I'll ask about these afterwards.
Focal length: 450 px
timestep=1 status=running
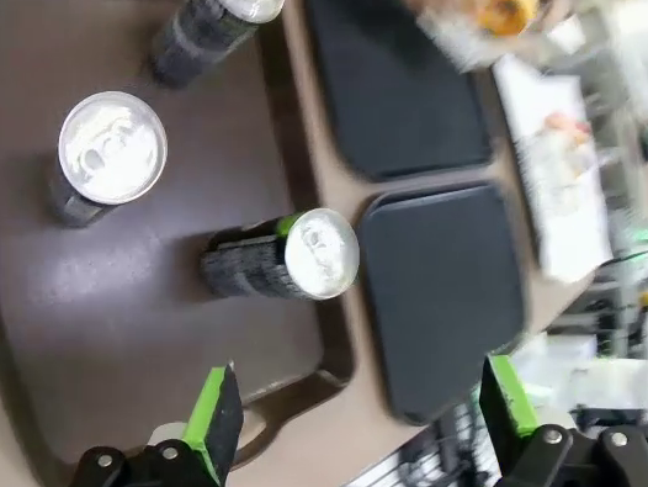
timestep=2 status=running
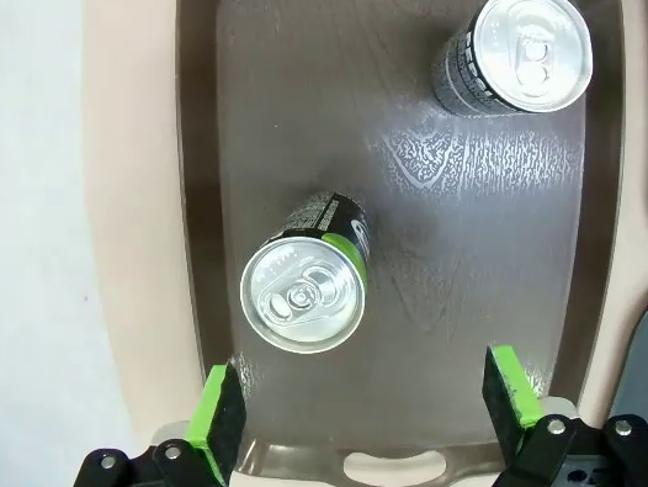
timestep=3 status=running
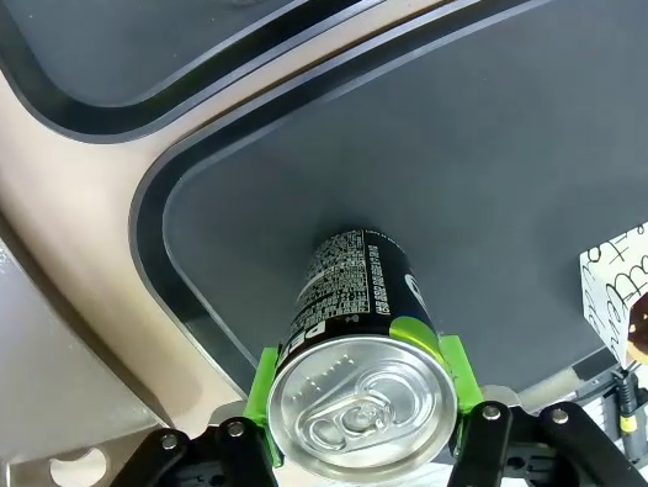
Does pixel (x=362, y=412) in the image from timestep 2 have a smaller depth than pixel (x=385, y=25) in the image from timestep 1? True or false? True
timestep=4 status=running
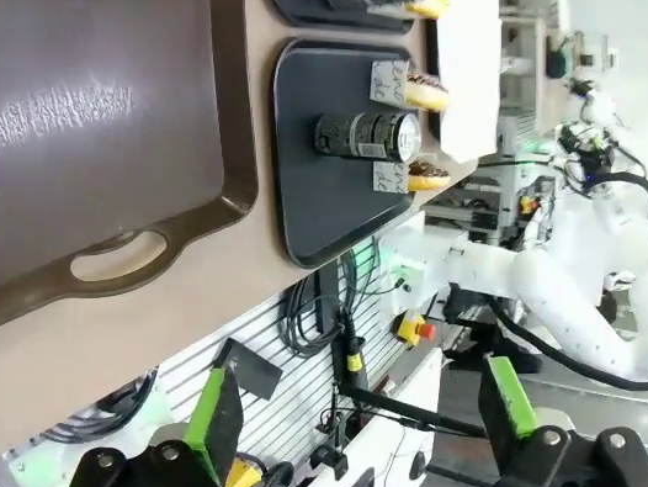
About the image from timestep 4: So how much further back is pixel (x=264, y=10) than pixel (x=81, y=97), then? 12.8 centimetres
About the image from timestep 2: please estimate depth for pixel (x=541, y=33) 14.5 centimetres
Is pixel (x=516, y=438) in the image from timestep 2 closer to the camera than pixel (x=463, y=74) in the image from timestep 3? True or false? True
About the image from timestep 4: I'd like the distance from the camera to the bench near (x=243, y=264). 44.7 centimetres
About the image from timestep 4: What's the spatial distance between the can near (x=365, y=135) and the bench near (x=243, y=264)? 18.3 centimetres
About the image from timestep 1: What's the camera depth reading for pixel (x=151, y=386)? 29.9 centimetres
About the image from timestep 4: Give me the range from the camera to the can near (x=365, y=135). 45.6 centimetres
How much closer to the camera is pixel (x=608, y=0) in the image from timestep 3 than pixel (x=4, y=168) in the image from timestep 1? 8.0 centimetres
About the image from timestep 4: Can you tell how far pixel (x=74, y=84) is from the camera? 26.6 centimetres
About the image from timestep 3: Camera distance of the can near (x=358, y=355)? 10.9 centimetres
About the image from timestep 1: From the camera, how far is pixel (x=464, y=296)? 54.9 centimetres
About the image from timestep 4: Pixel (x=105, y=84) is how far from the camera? 28.6 centimetres
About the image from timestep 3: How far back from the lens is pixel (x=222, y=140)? 19.5 centimetres
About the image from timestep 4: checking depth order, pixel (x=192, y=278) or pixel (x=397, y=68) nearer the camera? Pixel (x=192, y=278)
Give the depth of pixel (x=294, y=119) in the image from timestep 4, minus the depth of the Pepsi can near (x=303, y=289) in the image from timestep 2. 28.4 centimetres
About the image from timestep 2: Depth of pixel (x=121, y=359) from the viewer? 34.5 centimetres
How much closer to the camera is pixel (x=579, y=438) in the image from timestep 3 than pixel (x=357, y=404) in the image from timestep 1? 34.5 centimetres
